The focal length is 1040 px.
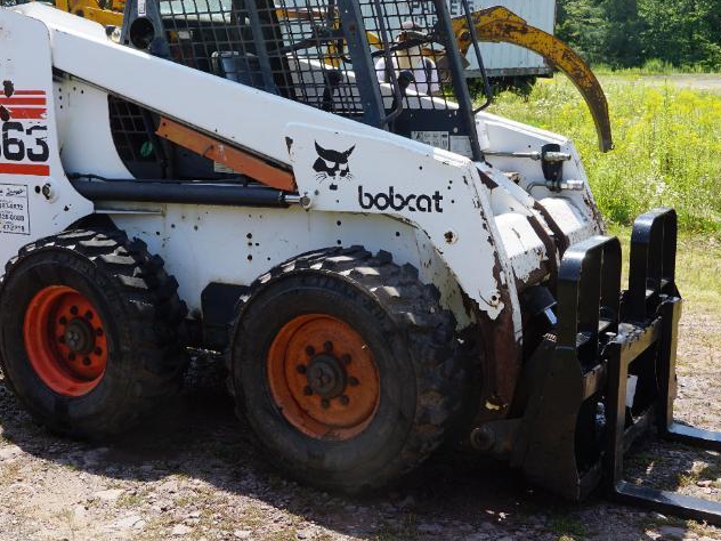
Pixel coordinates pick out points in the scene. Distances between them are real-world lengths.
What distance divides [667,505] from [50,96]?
10.5 ft

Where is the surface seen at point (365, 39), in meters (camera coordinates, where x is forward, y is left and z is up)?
(4.43, -0.02, 0.99)

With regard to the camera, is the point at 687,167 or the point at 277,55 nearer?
the point at 277,55

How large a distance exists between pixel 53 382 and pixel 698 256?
5.66m

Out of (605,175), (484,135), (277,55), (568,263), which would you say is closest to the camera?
(568,263)

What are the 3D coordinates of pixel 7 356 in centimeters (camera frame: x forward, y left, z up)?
(478, 166, -41)

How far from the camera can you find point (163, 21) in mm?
4817

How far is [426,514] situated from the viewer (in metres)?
4.04

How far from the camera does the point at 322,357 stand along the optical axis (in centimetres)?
407

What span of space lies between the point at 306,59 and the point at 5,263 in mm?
1814

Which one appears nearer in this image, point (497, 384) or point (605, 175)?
point (497, 384)

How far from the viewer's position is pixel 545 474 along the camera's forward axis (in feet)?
13.0

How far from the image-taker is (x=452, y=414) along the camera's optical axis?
3.88 metres

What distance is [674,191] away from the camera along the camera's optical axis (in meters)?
9.85

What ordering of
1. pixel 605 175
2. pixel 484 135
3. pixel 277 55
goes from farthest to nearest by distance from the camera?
pixel 605 175, pixel 484 135, pixel 277 55

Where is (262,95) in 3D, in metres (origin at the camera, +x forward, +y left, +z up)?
(4.27, 0.40, 0.73)

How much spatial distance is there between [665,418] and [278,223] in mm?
1974

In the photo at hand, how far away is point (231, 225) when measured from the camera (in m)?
4.57

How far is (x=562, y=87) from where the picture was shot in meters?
20.9

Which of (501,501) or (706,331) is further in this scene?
(706,331)

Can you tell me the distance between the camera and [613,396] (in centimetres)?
411

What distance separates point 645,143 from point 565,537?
751 centimetres

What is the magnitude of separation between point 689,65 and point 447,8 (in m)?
48.8
